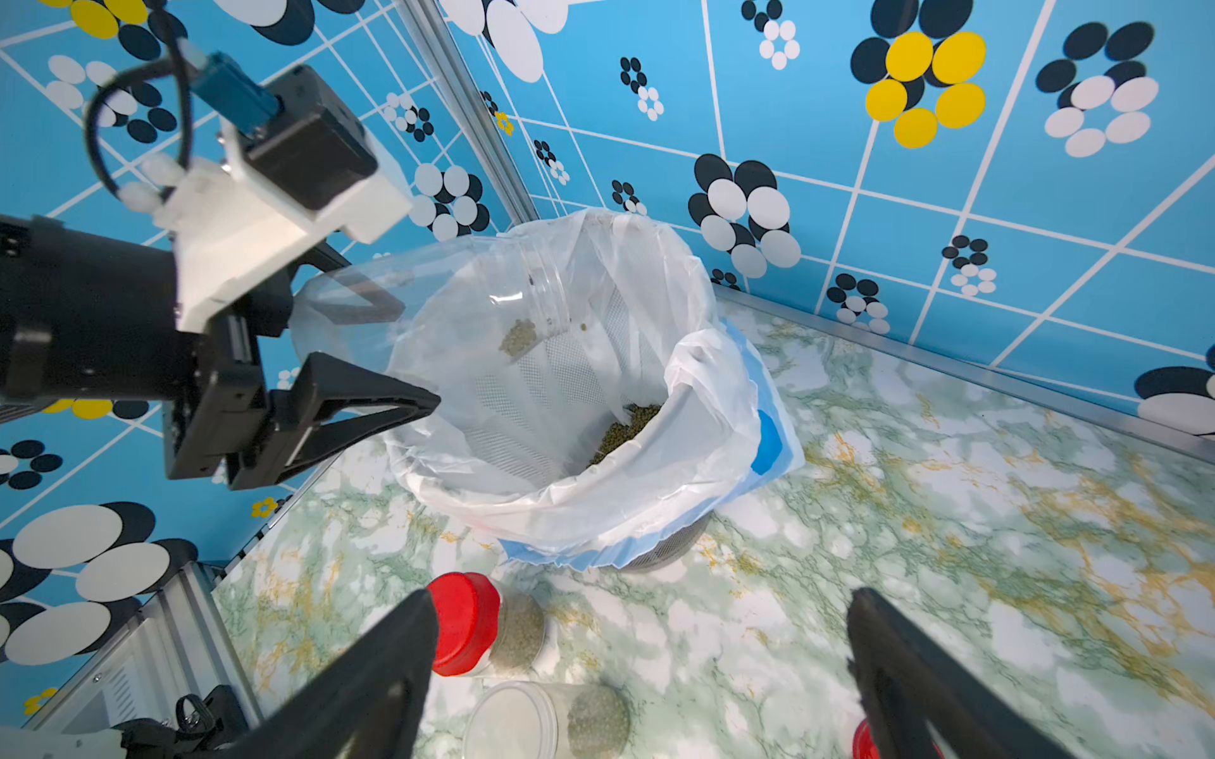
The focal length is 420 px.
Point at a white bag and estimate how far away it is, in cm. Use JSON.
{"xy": [617, 302], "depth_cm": 40.0}
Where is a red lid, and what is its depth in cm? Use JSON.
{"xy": [466, 596], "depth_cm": 34.8}
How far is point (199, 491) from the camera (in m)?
0.583
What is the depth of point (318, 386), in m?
0.187
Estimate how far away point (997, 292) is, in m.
0.434
